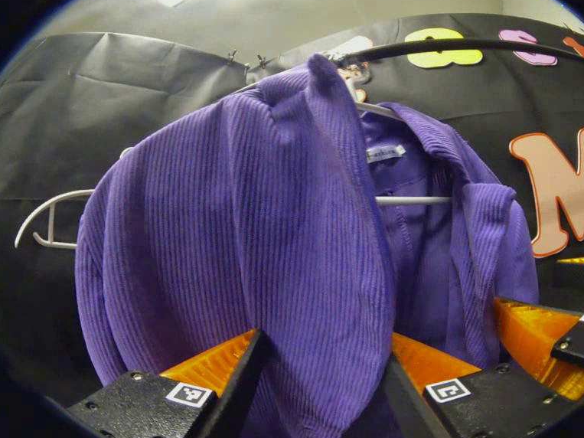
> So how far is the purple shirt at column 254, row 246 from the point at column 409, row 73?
682 millimeters
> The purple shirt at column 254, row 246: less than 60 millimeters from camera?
no
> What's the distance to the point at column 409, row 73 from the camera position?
492 millimeters
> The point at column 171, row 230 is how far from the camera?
117 millimeters
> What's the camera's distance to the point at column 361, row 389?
83 millimeters
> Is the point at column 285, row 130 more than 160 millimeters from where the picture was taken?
no
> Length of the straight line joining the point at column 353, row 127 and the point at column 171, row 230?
104 millimeters
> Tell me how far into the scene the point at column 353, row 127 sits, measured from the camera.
93 millimeters
